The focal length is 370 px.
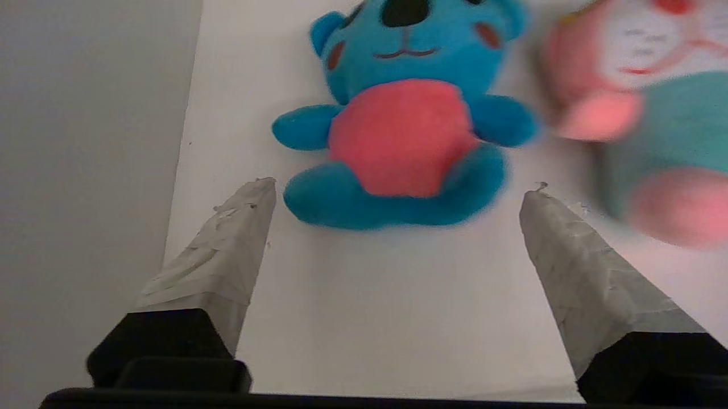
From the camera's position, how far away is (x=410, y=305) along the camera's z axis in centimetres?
22.5

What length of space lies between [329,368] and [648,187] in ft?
0.686

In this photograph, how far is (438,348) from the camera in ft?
0.703

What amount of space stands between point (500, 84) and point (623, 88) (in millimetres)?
90

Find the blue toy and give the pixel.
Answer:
(404, 130)

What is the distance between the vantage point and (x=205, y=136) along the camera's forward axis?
0.283 metres

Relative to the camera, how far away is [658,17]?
23.6 centimetres

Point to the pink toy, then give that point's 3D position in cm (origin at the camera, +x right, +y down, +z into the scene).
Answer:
[654,114], at (17.4, -5.8, 22.0)

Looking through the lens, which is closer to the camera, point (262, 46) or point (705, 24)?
point (705, 24)

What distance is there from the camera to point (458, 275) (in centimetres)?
23.2

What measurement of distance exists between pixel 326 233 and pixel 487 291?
0.357 feet

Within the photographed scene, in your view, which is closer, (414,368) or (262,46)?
(414,368)

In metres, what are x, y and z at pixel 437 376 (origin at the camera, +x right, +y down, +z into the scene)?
(0.041, 0.094, 0.208)

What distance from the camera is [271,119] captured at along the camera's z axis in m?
0.288

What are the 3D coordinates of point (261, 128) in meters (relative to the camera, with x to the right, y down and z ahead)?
(-0.079, -0.063, 0.284)

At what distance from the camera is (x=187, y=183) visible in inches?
10.50

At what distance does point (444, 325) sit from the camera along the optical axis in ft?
0.721

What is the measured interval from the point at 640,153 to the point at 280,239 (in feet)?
0.750
